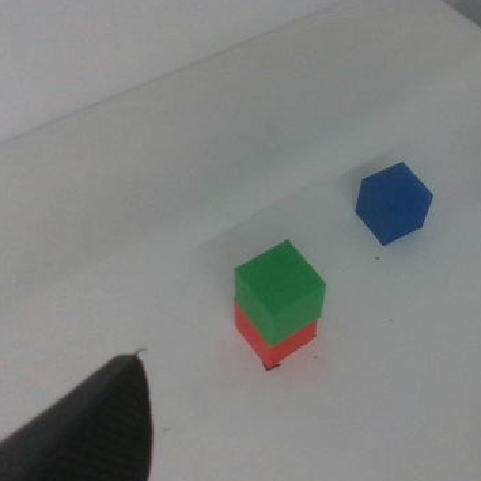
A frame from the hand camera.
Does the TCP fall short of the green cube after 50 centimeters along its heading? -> No
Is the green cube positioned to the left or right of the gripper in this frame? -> left
